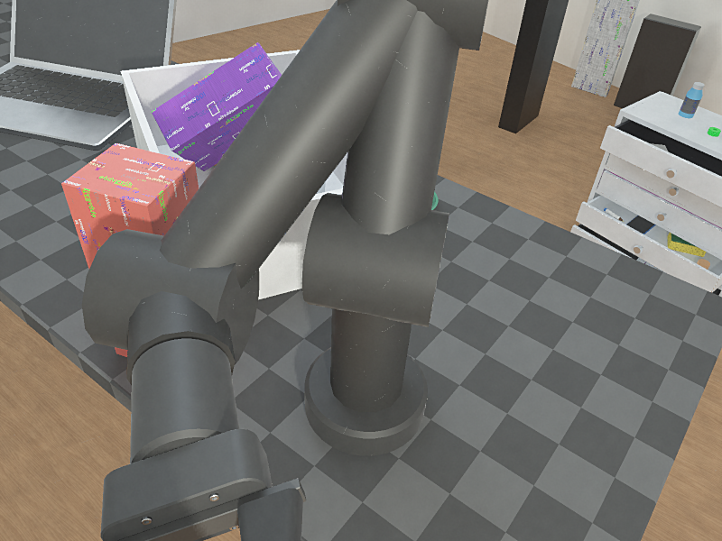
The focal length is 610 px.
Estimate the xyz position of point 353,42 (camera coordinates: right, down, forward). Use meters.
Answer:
(-0.005, -0.143, 0.380)

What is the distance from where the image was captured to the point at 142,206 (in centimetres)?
46.4

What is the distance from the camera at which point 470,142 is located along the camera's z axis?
275.8 centimetres

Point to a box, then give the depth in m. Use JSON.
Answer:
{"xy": [217, 107], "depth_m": 0.758}

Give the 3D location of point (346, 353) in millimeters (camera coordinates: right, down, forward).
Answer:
(-12, 68, 493)

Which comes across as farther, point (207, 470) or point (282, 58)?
point (282, 58)

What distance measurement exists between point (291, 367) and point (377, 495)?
0.160 m

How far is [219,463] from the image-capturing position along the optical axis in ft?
1.005

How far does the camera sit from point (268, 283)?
674mm

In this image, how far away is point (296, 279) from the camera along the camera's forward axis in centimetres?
68.8

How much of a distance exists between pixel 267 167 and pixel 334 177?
48.9 centimetres

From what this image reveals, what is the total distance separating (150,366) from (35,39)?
0.968 metres

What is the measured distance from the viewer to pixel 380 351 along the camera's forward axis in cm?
48.1

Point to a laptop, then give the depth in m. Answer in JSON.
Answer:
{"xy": [79, 66], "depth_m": 1.066}

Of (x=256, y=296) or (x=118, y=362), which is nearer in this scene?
(x=256, y=296)

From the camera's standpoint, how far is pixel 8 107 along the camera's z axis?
37.93 inches

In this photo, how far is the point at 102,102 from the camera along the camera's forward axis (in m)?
0.993

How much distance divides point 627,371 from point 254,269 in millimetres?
421

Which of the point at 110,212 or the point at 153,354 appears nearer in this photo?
the point at 153,354
